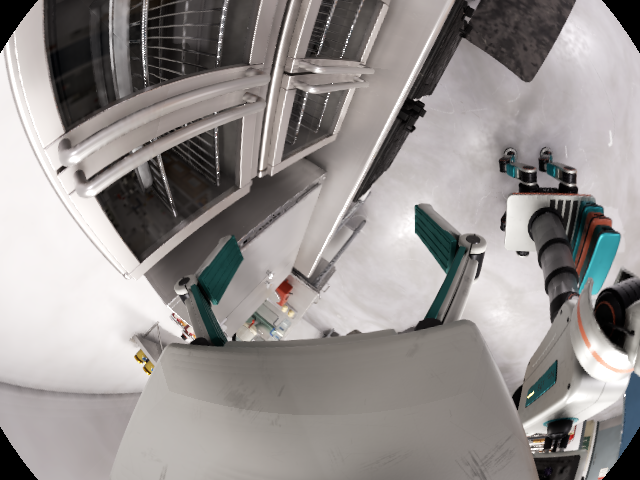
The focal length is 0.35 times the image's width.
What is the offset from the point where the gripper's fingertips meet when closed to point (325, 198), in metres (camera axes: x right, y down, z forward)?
(0.018, -0.153, 0.672)

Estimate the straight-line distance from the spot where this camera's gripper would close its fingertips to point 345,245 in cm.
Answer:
160.5

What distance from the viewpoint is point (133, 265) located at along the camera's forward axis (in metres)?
0.241

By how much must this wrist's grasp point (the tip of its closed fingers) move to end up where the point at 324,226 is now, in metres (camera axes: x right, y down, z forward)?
(0.016, -0.052, 0.775)

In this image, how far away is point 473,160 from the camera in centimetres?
113.6

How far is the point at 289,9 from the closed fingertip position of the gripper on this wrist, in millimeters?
316

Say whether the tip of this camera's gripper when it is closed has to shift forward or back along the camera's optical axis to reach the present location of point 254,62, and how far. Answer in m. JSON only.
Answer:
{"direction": "forward", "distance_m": 0.037}

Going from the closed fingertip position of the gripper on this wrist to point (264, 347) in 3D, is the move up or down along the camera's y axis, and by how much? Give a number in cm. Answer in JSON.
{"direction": "down", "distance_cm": 3.7}

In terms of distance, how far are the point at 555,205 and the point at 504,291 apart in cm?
129.8

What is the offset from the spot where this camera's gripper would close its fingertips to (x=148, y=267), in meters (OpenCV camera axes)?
(-0.269, 0.048, 0.101)

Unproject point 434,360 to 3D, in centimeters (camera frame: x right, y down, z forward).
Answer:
(2.5, 2.7, 4.0)

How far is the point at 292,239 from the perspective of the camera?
2.777 feet

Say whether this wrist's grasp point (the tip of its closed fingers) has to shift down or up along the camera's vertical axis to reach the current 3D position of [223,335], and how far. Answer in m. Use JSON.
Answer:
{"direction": "down", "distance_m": 0.054}

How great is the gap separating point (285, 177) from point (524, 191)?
3.286 ft

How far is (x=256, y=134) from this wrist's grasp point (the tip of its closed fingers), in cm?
25.5

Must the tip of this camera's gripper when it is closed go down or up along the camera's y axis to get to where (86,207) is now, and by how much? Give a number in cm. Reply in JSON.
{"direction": "up", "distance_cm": 2.7}

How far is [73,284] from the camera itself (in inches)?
17.98

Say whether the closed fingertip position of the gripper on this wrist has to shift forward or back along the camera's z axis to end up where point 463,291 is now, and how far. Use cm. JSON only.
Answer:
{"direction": "back", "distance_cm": 9.0}

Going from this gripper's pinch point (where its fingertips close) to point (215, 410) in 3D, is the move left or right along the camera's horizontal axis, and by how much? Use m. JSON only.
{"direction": "left", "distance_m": 0.027}

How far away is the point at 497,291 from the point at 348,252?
1.599 m
